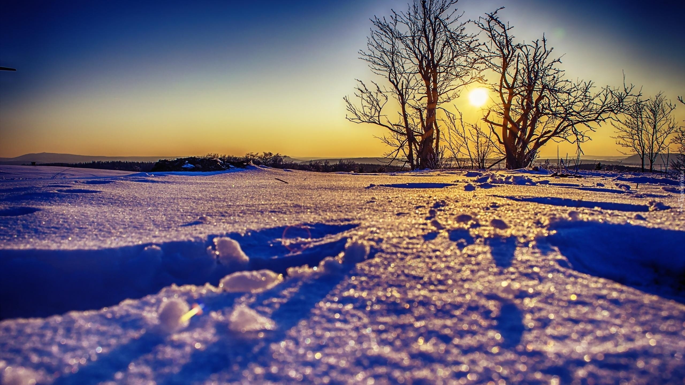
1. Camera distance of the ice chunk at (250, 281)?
Maybe 52.6 cm.
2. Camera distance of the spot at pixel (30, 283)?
Maybe 56.9 cm.
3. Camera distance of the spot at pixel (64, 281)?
Maybe 57.4 cm.
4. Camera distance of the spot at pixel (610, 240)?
Maybe 59.8 cm.
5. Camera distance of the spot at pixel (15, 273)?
Maybe 57.3 cm.
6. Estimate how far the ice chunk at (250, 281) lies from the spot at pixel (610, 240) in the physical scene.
My estimate is 50.3 cm.
